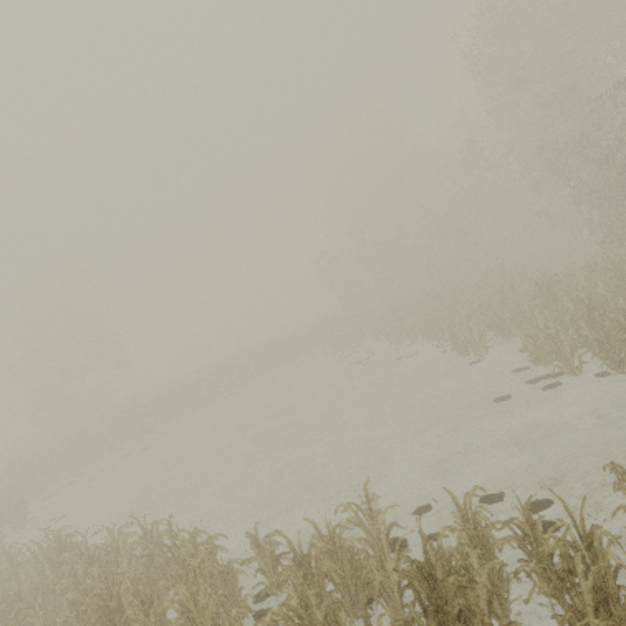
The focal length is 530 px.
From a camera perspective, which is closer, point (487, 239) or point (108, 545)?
point (108, 545)

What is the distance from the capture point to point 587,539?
19.8 ft

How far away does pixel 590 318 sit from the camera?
14191 millimetres

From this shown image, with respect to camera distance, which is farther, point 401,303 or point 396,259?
point 396,259

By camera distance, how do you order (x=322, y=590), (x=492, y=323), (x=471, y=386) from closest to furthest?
(x=322, y=590), (x=471, y=386), (x=492, y=323)

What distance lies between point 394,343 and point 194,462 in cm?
1130

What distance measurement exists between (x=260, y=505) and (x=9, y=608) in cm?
660

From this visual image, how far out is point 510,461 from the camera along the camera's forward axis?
39.7ft

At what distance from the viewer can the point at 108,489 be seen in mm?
23506

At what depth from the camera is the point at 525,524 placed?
23.9 feet

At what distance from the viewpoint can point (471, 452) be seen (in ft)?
43.7

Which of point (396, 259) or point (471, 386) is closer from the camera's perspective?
point (471, 386)

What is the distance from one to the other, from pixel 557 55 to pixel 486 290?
12109 millimetres

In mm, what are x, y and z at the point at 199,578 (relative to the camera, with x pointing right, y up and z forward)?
(-1834, -4253, 8344)

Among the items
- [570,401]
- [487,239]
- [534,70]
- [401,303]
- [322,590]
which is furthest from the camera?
[487,239]

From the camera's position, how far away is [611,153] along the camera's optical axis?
18.5 metres

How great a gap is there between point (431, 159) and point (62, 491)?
32.1 m

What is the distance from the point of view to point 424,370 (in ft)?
72.3

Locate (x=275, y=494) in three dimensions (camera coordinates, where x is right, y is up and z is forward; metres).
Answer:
(-1.15, -5.40, 15.65)

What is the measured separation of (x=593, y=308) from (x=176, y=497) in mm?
14693
